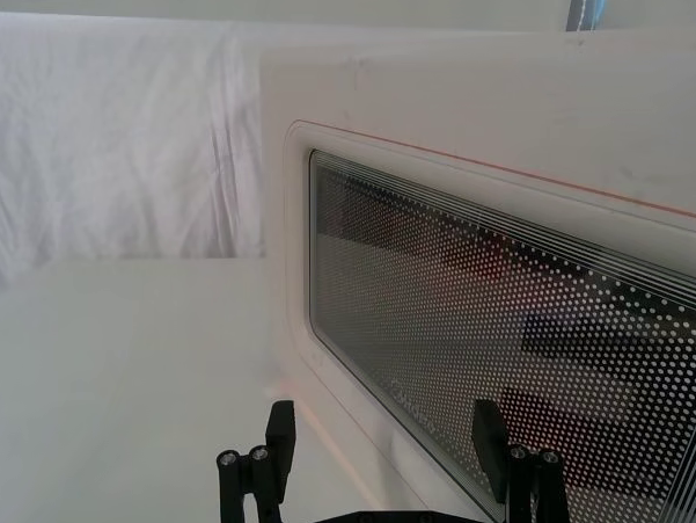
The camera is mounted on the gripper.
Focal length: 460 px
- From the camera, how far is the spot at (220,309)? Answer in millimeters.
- 496 millimeters
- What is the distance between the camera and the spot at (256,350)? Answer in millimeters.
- 428 millimeters
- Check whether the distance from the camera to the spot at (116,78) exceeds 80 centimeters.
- no
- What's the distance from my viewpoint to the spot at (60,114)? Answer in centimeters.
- 60.6 centimeters
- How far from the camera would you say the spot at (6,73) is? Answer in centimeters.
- 58.2 centimeters
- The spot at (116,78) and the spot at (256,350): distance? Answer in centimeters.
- 42.3 centimeters
